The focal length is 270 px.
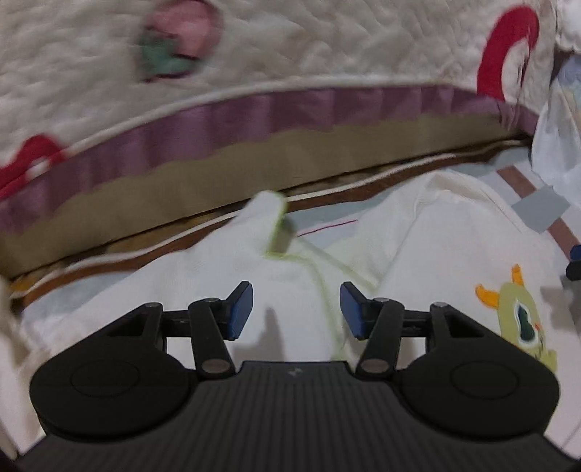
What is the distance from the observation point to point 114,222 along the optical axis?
0.262m

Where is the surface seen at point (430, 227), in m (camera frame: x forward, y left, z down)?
(0.219, -0.118, 0.001)

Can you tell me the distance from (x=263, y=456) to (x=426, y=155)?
0.391 m

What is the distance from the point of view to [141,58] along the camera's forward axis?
162 millimetres

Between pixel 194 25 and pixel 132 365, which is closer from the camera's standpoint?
pixel 132 365

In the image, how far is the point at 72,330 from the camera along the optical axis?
180mm

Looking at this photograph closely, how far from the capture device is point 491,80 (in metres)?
0.241

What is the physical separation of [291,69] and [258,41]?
41 millimetres

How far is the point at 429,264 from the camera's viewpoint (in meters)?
0.196

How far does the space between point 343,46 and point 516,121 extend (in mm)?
376

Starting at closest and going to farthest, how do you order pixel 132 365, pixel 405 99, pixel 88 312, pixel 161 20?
1. pixel 132 365
2. pixel 161 20
3. pixel 88 312
4. pixel 405 99

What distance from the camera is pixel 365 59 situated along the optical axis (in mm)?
221

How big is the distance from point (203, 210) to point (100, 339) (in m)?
0.243

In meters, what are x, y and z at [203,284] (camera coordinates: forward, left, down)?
(0.204, 0.072, 0.046)

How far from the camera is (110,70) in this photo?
0.156m

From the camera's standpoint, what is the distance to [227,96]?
21.5 cm

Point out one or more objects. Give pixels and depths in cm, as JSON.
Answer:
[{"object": "quilted cream blanket", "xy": [291, 47], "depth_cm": 19.8}]

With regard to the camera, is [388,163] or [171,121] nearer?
[171,121]
